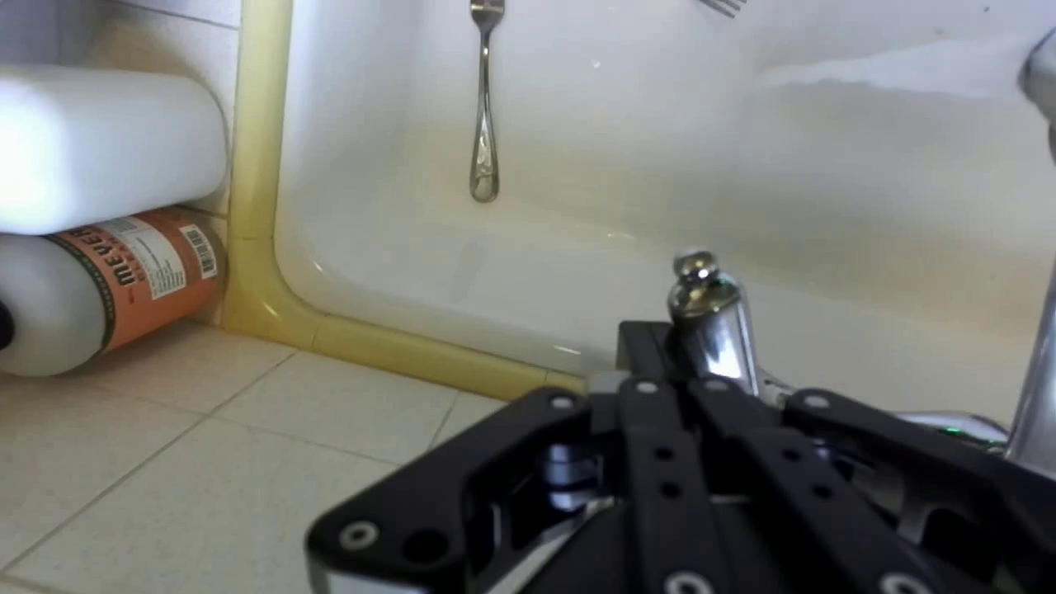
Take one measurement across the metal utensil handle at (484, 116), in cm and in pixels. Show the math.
True span ≈ 13.3 cm
Endpoints: (484, 34), (484, 201)
Span in the image = 201 - 34 = 167 px
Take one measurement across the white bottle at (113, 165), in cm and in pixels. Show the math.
True span ≈ 7.2 cm
Endpoints: (113, 70), (113, 218)
Span in the image = 218 - 70 = 148 px
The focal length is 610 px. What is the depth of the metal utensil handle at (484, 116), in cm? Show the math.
Depth = focal length * true span / span in the image = 610 * 13.3 / 167 = 48.6 cm
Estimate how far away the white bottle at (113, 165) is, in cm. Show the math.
Depth = focal length * true span / span in the image = 610 * 7.2 / 148 = 29.7 cm
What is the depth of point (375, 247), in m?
0.45
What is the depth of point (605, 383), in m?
0.14
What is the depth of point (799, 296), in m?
0.51
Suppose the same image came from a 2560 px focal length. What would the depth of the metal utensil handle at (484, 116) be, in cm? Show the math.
Depth = focal length * true span / span in the image = 2560 * 13.3 / 167 = 203.9 cm
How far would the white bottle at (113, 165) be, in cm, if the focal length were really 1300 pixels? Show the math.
Depth = focal length * true span / span in the image = 1300 * 7.2 / 148 = 63.2 cm
